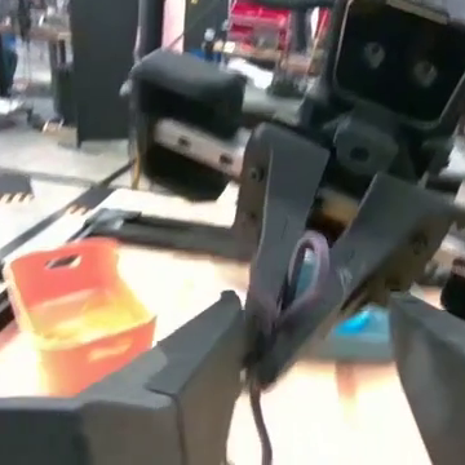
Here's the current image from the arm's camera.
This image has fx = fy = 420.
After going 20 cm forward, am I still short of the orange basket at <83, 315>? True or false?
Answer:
true
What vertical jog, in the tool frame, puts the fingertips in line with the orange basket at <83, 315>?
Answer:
16.1 cm down
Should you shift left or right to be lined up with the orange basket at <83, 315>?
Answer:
left
